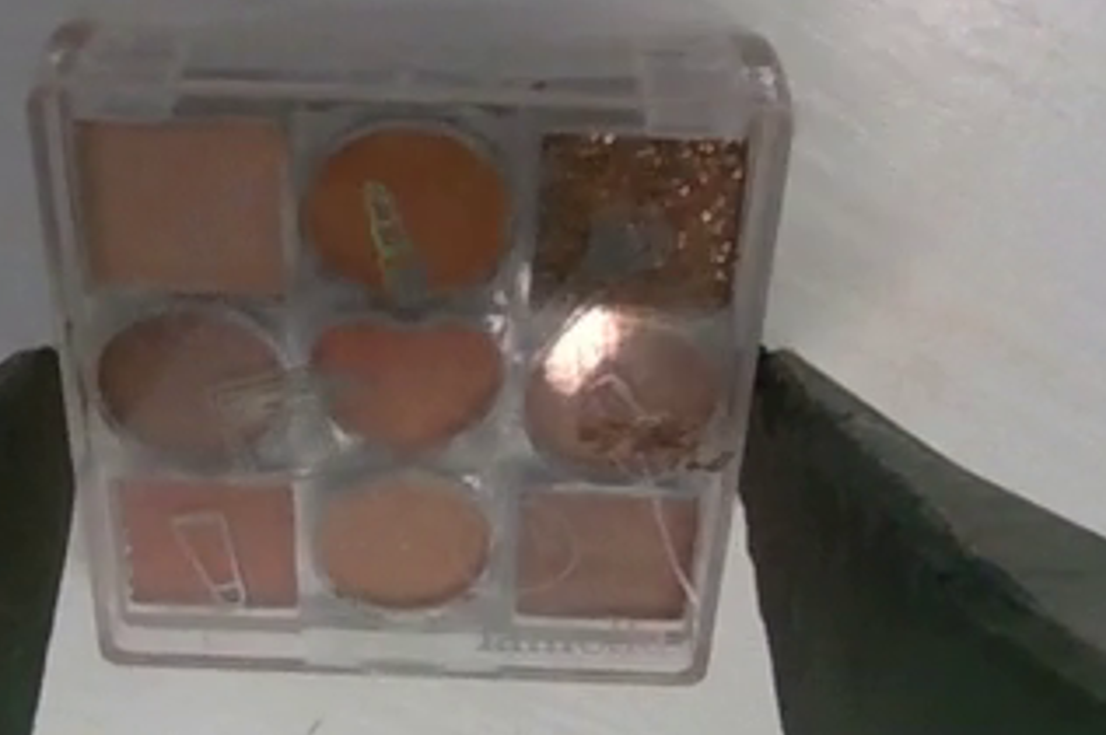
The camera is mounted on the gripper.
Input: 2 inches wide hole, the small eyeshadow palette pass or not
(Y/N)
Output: N
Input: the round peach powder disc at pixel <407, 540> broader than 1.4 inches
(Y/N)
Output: N
